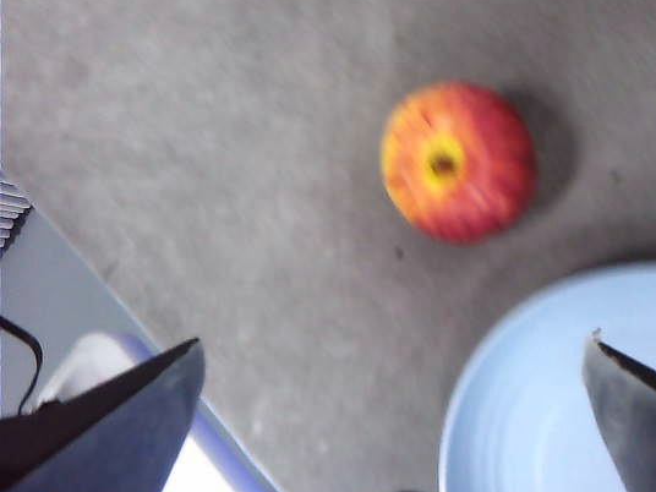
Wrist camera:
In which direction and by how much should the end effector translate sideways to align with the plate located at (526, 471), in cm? It's 6.3 centimeters right.
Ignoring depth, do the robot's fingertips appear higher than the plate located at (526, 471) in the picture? Yes.
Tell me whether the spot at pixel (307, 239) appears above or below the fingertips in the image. In the image, the spot at pixel (307, 239) is above the fingertips.
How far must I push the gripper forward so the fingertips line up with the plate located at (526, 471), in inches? 4.0 inches forward.
